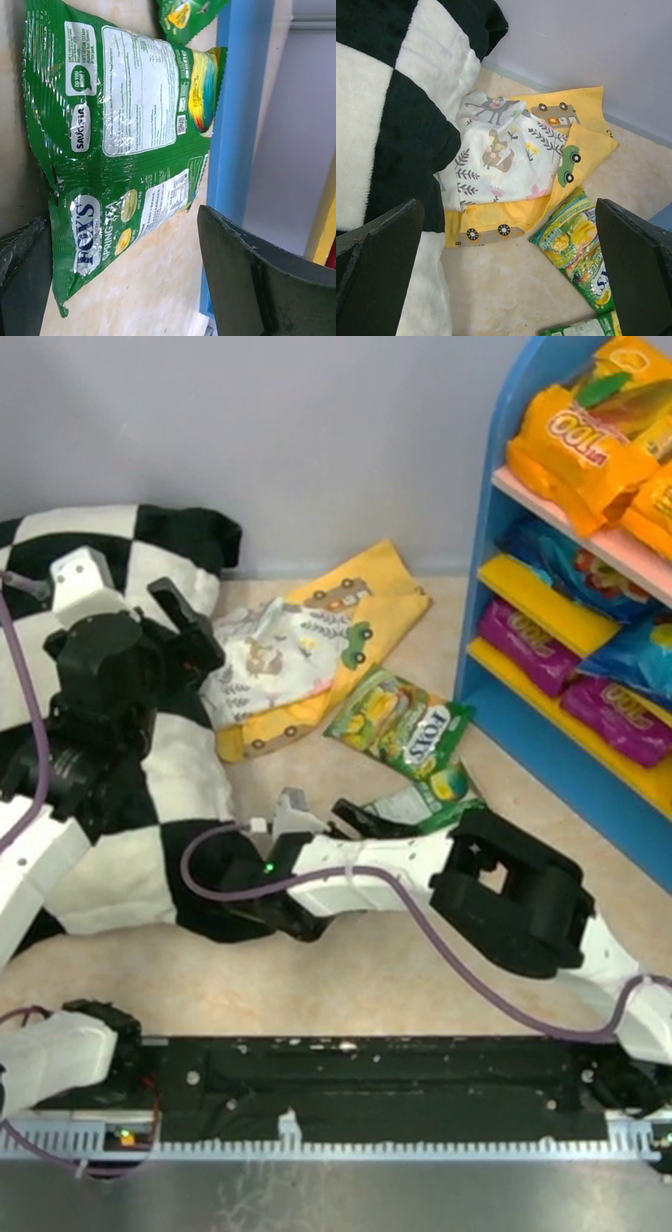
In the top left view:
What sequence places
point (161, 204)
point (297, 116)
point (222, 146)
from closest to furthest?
point (161, 204) < point (222, 146) < point (297, 116)

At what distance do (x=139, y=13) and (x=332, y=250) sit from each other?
13.63 inches

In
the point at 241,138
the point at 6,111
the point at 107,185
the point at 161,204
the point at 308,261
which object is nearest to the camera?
the point at 308,261

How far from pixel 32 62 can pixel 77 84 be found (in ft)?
0.056

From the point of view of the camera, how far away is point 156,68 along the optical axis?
0.144m

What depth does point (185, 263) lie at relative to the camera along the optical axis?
14.76 inches

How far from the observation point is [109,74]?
4.67 inches

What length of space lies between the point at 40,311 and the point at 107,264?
0.041 m

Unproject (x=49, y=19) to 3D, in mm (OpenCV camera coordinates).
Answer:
(-41, -51, 100)

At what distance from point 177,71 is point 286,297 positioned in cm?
12.4

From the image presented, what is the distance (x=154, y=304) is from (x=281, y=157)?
20.83 inches

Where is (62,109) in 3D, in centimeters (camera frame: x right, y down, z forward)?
(-3.9, -2.2, 10.9)

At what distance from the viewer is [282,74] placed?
73.3 cm

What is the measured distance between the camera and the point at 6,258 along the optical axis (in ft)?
0.266

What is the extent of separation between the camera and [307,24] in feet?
2.382

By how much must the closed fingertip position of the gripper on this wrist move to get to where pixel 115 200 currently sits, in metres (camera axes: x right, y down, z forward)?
(-0.005, -0.007, -0.012)

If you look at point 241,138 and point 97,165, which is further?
point 241,138

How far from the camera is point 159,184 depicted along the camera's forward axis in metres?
0.166

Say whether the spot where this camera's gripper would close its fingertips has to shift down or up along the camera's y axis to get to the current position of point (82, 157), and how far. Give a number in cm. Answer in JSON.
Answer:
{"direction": "up", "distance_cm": 2.6}

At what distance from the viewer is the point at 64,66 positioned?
106 millimetres

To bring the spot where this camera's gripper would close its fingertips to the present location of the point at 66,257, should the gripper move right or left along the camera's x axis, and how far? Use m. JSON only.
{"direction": "left", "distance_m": 0.025}

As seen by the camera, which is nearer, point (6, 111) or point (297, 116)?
point (6, 111)

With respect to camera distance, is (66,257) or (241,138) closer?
(66,257)

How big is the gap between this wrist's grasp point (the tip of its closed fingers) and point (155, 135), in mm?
40

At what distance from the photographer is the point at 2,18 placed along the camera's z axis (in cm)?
10.1

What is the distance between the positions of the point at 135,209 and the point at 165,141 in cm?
4.0

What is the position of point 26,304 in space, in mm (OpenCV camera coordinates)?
(-47, 45, 95)
